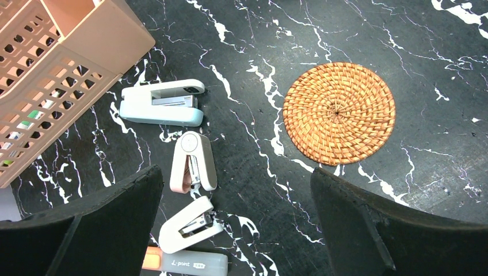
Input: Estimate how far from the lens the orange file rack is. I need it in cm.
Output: 26.9 cm.
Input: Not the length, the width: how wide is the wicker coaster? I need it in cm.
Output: 10.7 cm.
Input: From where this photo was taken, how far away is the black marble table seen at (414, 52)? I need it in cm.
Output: 24.3 cm.
